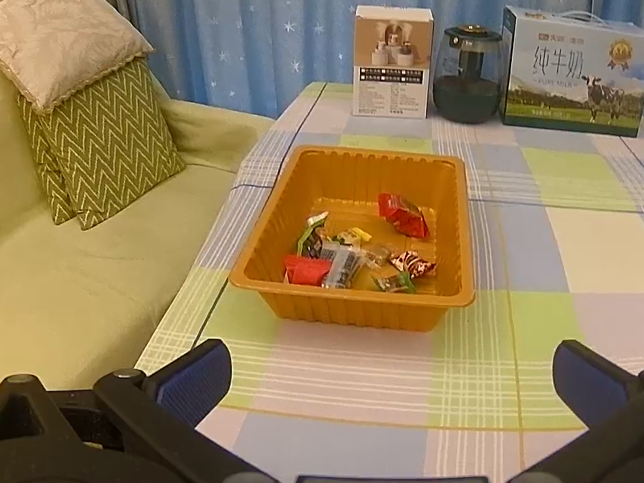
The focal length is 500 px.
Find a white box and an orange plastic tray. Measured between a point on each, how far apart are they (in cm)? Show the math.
White box: pixel (392, 39), depth ≈ 80.0 cm
Orange plastic tray: pixel (341, 183), depth ≈ 63.4 cm
Offset in the image plane ≈ 26.8 cm
Depth offset = 80.0 − 63.4 = 16.6 cm
Distance = √(offset in the image plane² + depth offset²) = √(26.8² + 16.6²) = 31.5 cm
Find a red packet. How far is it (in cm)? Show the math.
Location: (399, 213)
Edges: (378, 199), (428, 233)
Apparent size = √((428 − 378)² + (233 − 199)²) = 60 px
True size ≈ 7.1 cm
Depth = focal length × true size ÷ apparent size = 500 × 7.1 ÷ 60 = 59.2 cm
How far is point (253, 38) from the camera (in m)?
1.326
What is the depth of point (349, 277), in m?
0.499
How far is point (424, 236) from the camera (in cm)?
57.8
